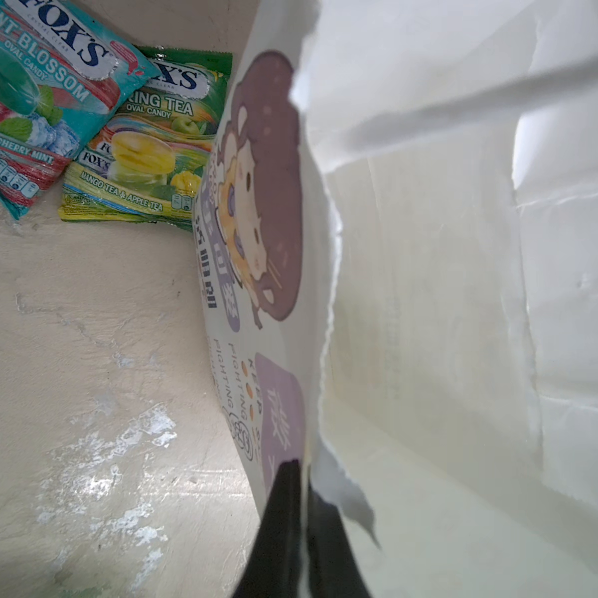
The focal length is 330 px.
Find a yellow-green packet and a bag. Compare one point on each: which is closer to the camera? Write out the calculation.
Yellow-green packet: at (135, 173), depth ≈ 28.8 cm
Bag: at (8, 94), depth ≈ 25.7 cm
Depths: 25.7 < 28.8
Closer: bag
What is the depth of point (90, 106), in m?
0.264
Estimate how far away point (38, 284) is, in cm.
28.0
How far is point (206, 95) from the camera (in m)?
0.314
